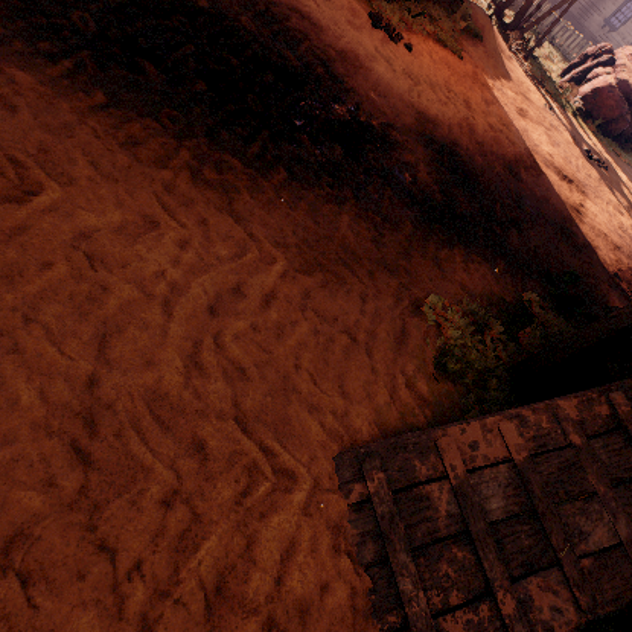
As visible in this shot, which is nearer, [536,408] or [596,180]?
[536,408]

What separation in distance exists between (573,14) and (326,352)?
34.8 meters

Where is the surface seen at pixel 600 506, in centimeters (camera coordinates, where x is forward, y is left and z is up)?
(293, -164, -108)

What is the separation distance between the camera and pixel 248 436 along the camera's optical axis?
253cm

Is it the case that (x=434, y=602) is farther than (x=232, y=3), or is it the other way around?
(x=232, y=3)

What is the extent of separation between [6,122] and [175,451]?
1994 mm

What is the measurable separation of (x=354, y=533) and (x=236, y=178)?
7.82ft

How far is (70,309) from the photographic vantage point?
90.4 inches

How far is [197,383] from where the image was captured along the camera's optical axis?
2.49 m

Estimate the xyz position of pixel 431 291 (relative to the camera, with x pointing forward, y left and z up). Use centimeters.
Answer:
(420, -100, 23)

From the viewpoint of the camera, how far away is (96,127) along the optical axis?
9.55 ft

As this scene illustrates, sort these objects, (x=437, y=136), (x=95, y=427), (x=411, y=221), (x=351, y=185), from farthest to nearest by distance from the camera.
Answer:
1. (x=437, y=136)
2. (x=411, y=221)
3. (x=351, y=185)
4. (x=95, y=427)

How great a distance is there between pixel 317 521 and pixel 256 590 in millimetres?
436

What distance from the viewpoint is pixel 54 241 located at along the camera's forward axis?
2403 mm

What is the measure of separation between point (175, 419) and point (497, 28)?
15309 mm

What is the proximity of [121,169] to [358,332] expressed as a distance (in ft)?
6.05

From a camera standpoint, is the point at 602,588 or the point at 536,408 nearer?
the point at 602,588

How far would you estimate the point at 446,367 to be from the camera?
12.0 ft

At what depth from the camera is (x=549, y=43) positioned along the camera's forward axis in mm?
19858

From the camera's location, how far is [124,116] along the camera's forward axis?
3.11m

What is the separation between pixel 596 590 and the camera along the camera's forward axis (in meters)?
2.72

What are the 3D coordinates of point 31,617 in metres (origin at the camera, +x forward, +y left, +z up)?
(1.73, 0.94, -0.98)

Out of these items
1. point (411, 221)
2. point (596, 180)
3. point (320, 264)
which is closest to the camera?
point (320, 264)
